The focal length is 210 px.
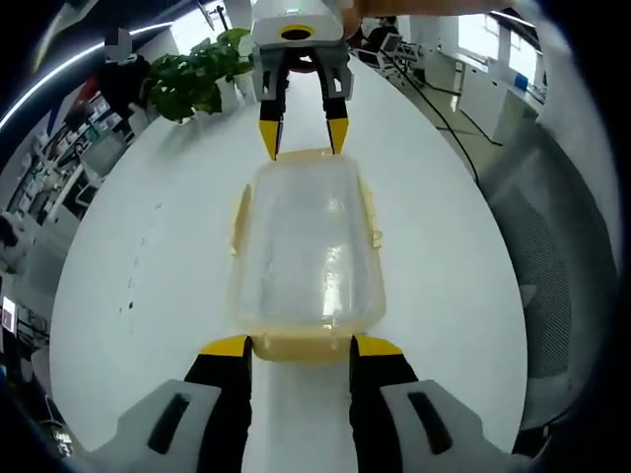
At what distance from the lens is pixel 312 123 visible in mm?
393

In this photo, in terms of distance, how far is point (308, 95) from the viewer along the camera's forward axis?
1.598ft

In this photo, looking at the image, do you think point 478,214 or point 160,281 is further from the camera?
point 160,281

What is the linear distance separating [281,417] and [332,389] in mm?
64

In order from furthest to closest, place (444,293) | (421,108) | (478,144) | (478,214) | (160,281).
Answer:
(421,108) > (478,144) > (160,281) > (478,214) > (444,293)

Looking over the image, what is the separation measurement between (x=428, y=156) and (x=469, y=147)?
1964mm

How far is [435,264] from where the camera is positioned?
20.8cm

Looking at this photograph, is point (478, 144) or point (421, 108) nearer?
point (478, 144)

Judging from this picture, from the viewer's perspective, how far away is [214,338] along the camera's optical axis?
0.208 meters

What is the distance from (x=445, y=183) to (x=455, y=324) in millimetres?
203

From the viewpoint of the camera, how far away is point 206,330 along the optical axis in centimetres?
21.5

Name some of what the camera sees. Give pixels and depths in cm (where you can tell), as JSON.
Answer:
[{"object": "potted plant", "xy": [197, 74]}, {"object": "white table", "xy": [158, 256], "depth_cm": 28.9}]

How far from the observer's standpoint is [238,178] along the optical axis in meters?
0.340

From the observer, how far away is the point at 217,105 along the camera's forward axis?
0.446m

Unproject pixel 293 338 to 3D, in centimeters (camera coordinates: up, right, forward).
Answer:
(-5.7, -1.0, 10.9)

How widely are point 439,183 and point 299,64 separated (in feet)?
0.820

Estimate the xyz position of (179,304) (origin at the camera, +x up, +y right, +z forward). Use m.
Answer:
(-0.092, -0.183, 0.238)

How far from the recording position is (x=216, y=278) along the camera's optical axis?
9.79 inches
